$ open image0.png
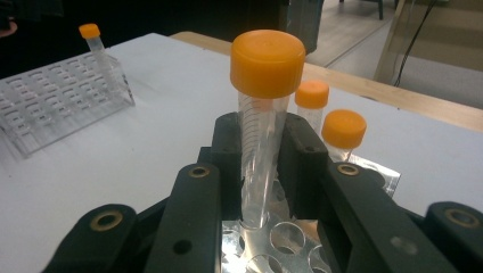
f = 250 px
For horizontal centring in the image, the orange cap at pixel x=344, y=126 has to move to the left.
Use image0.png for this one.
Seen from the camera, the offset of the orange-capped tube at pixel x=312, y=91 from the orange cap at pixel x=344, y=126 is 8mm to the left, 23mm up and 28mm forward.
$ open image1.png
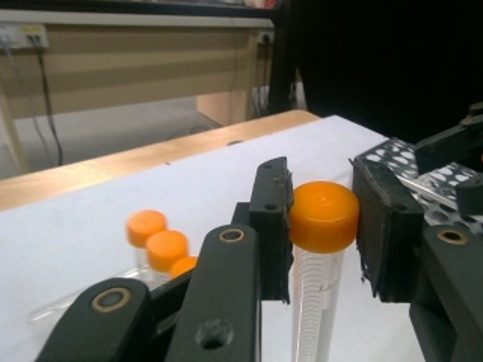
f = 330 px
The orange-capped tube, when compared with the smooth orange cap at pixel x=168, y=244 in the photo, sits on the right.
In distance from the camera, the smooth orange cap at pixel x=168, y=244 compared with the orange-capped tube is farther.
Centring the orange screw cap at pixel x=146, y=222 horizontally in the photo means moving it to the right.
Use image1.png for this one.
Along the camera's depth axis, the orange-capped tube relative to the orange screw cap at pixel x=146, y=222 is closer.
